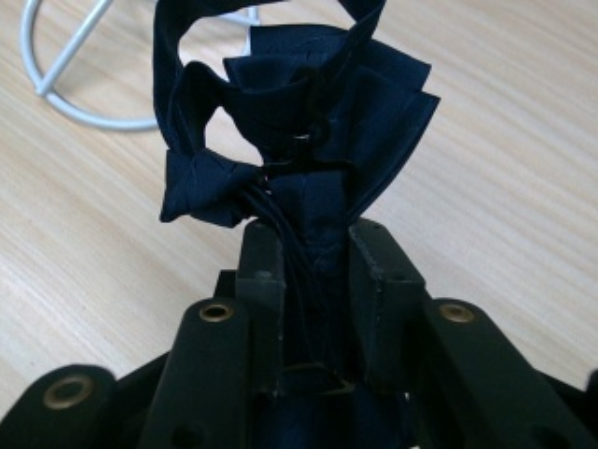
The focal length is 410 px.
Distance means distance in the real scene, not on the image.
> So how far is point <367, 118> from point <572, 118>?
~18.6 cm
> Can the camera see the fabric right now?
yes
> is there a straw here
no
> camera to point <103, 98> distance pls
About 21.7 cm from the camera.
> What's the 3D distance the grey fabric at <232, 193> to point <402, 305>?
I can't tell, because I don't see any grey fabric.
